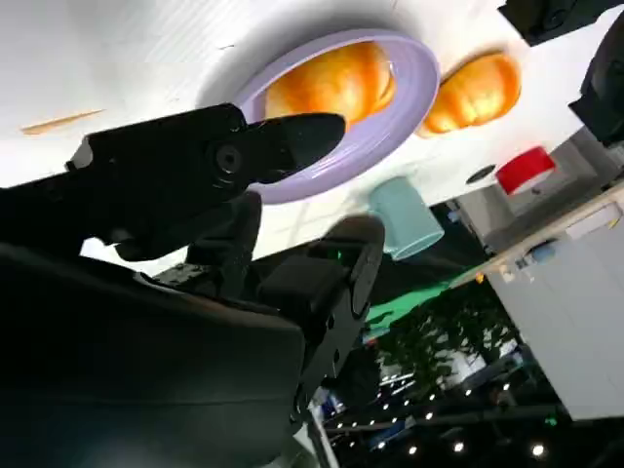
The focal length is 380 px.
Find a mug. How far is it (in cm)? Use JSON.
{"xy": [412, 228], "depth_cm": 49.4}
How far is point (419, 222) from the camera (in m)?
0.50
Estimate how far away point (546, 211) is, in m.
1.79
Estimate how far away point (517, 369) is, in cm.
382.3
